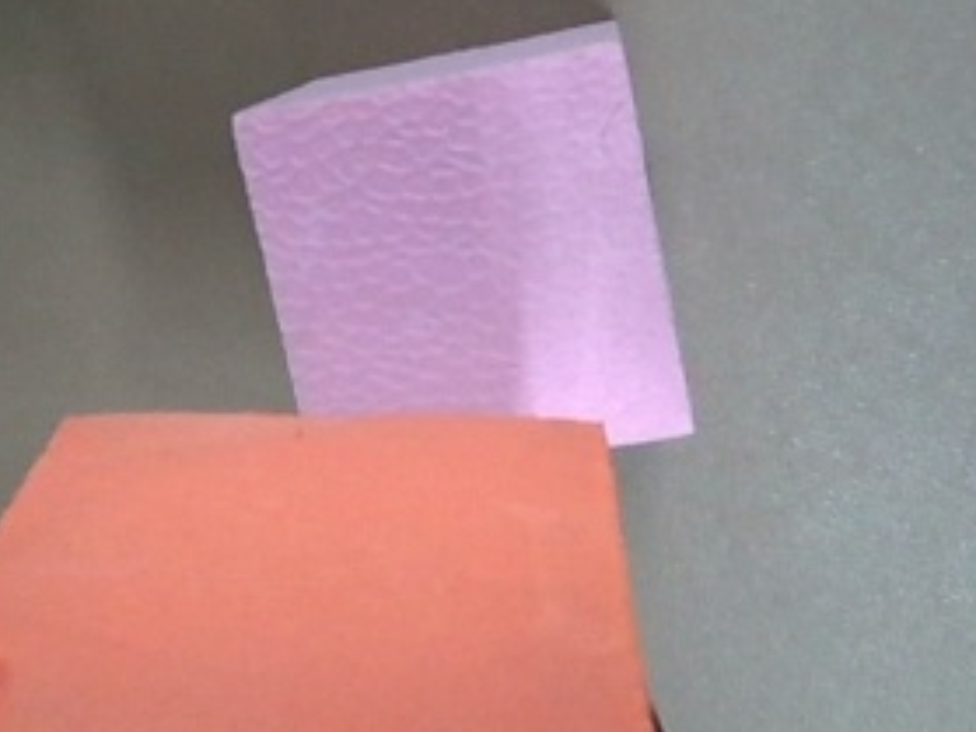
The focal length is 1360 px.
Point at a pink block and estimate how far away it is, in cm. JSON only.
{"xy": [456, 215], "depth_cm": 19.9}
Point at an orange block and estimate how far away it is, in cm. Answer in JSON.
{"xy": [285, 726], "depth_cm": 10.6}
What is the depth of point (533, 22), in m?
0.255
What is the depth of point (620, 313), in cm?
19.9
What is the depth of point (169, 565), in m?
0.127
